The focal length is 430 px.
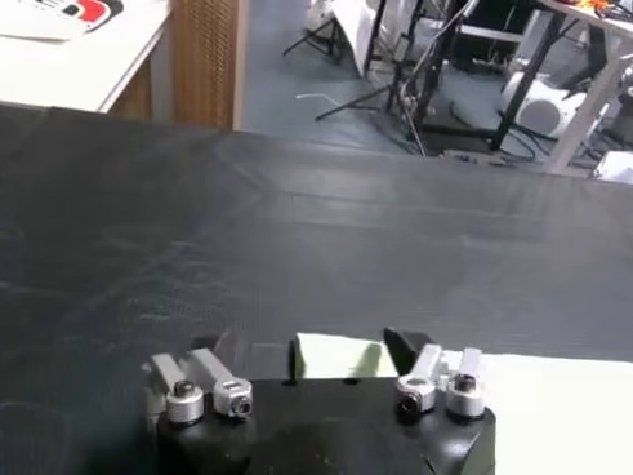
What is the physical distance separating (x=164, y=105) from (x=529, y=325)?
2.846 feet

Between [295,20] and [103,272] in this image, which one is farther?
[295,20]

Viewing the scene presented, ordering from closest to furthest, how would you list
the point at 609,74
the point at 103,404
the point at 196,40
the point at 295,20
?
the point at 103,404
the point at 196,40
the point at 609,74
the point at 295,20

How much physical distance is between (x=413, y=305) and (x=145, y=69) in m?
0.80

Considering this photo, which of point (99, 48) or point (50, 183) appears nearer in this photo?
point (50, 183)

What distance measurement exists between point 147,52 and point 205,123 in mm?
289

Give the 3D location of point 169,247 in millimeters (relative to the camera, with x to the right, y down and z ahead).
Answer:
(-93, 6, 263)

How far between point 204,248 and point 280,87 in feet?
8.11

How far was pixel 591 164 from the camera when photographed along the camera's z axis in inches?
96.68

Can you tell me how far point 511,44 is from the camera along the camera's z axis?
3.51 m

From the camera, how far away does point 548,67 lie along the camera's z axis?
9.746 feet

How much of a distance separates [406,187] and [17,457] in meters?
0.31

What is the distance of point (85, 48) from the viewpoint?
1.596 feet

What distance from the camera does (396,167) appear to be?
390 mm

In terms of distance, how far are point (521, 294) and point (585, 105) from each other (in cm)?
157.9

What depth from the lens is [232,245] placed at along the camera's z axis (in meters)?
0.27

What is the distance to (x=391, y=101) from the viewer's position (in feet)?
7.17

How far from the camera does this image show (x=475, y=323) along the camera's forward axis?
0.27 metres

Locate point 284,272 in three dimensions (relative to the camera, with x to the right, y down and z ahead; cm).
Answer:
(-2.1, 2.2, 26.5)

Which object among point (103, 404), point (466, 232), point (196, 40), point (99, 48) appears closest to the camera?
point (103, 404)

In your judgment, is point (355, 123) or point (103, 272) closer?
point (103, 272)

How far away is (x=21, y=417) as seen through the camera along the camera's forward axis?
6.74 inches

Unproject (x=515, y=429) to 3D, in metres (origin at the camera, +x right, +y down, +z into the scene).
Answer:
(0.112, 0.108, 0.243)
